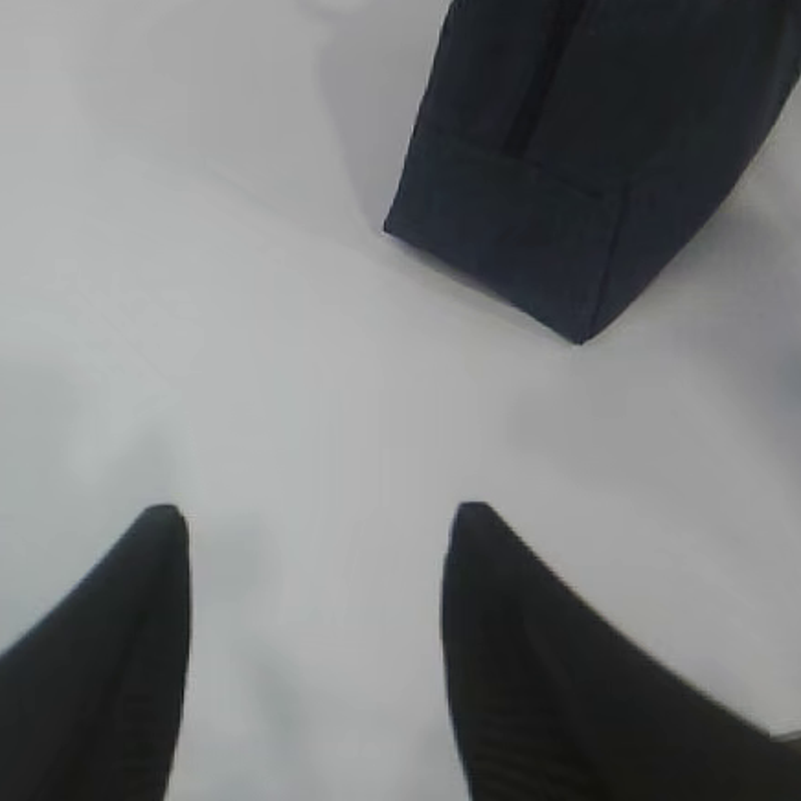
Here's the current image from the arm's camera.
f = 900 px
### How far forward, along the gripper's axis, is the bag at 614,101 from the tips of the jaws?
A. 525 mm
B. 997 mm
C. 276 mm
C.

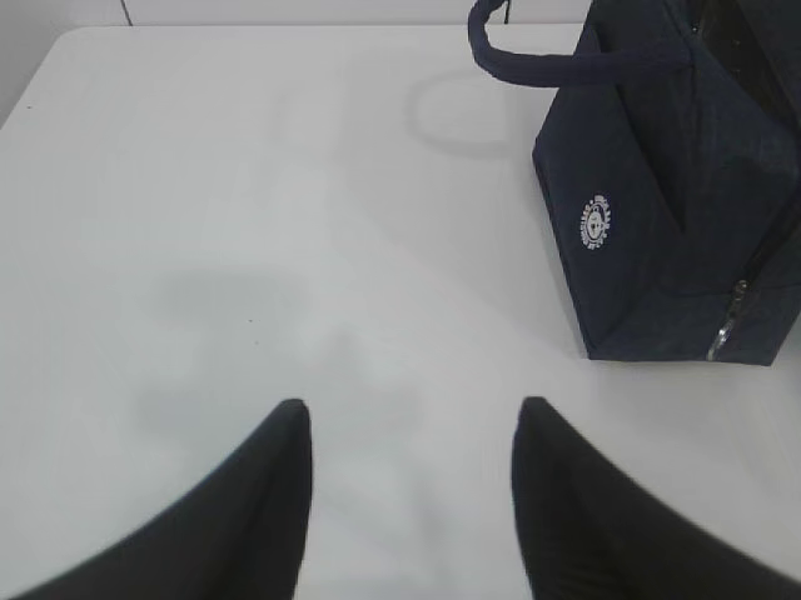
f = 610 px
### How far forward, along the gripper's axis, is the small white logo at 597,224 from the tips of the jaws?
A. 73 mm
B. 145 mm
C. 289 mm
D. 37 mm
C.

